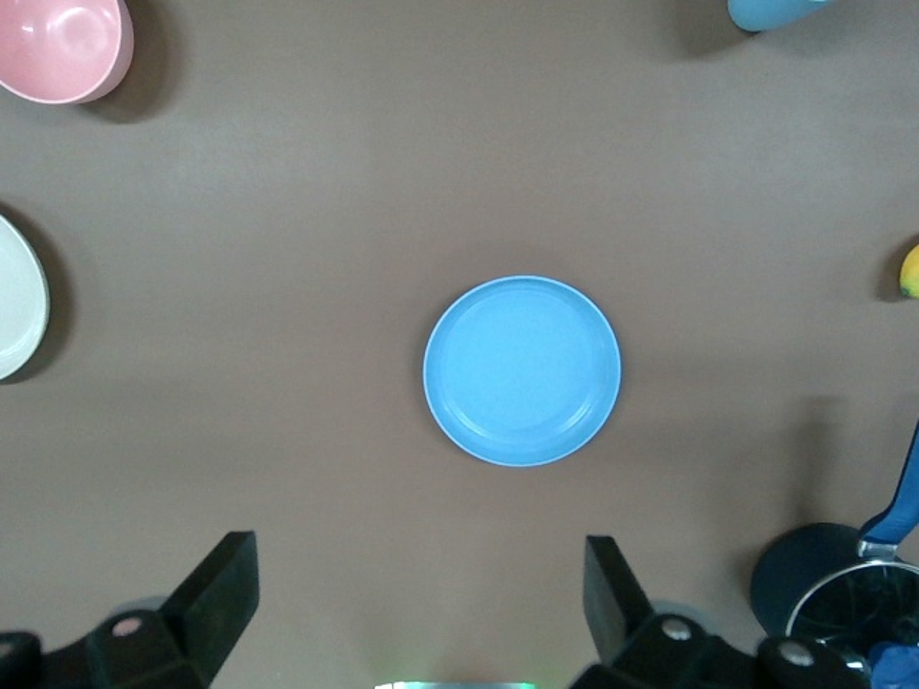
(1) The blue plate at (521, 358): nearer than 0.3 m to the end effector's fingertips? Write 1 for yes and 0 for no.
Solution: 0
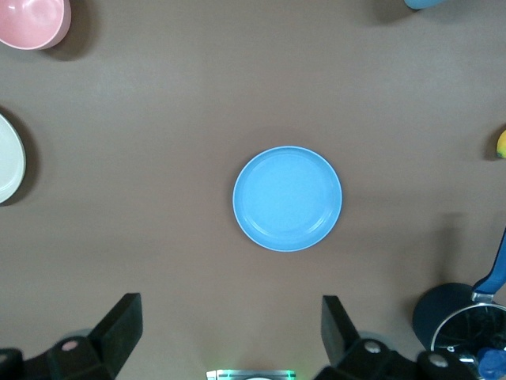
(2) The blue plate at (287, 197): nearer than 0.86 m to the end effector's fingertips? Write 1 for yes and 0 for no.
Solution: 1
